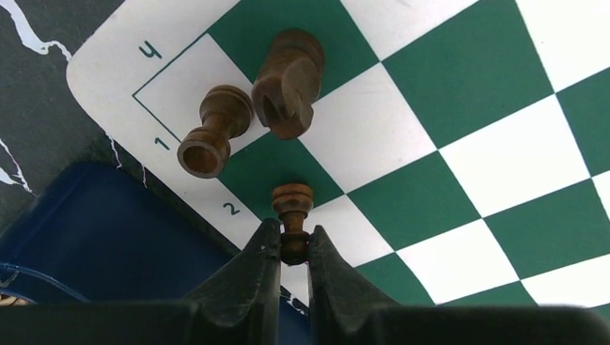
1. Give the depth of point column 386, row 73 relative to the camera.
I'd say 12.2 centimeters.
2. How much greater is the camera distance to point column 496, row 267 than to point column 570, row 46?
It's 5.6 centimeters deeper.
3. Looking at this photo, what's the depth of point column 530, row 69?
Somewhere near 11.6 centimeters.
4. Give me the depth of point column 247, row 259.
Around 10.3 centimeters.
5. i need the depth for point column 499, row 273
Looks like 16.8 centimeters.
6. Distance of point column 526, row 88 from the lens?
Point column 526, row 88 sits about 11.9 centimeters away.
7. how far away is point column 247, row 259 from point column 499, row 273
approx 11.7 centimeters
